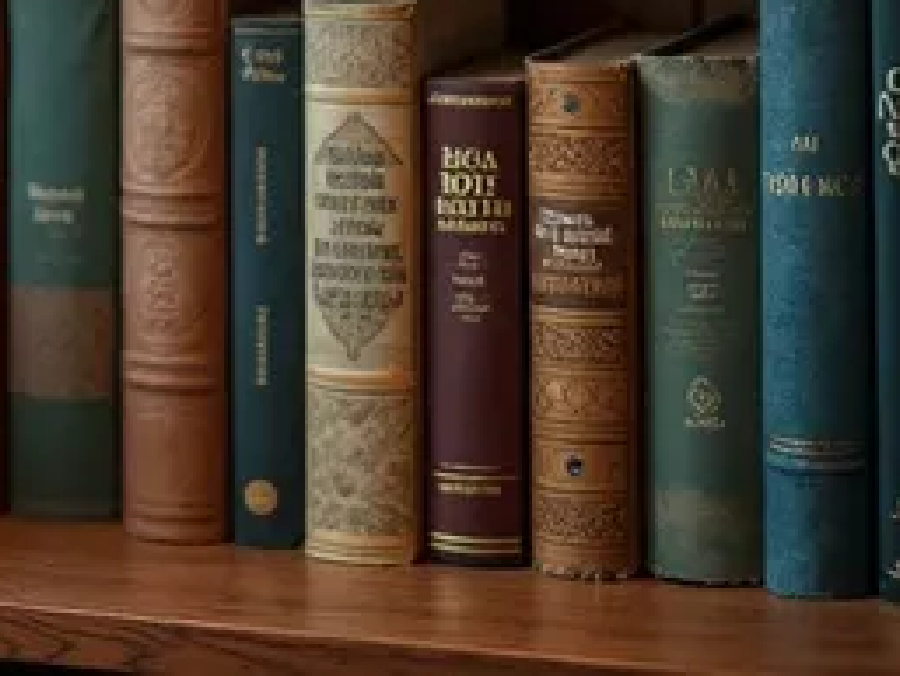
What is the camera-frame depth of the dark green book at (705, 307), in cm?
270.2
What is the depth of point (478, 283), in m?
2.72
